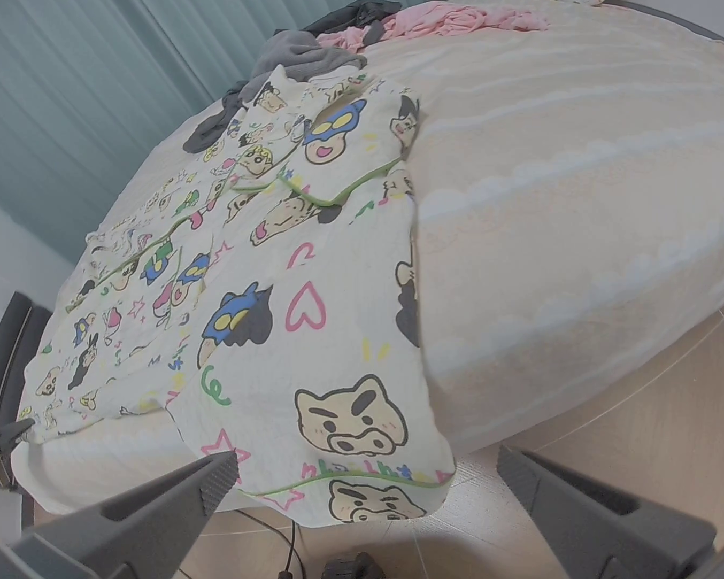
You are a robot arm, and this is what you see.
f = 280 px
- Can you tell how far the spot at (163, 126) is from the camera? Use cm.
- about 126.0 centimetres
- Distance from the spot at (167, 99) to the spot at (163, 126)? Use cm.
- about 16.3 centimetres
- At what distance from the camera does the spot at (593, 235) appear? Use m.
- about 0.116 metres
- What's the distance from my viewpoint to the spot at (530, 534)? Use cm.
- about 30.3 centimetres
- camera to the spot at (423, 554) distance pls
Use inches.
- about 13.3 inches
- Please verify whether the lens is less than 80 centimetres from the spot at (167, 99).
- no
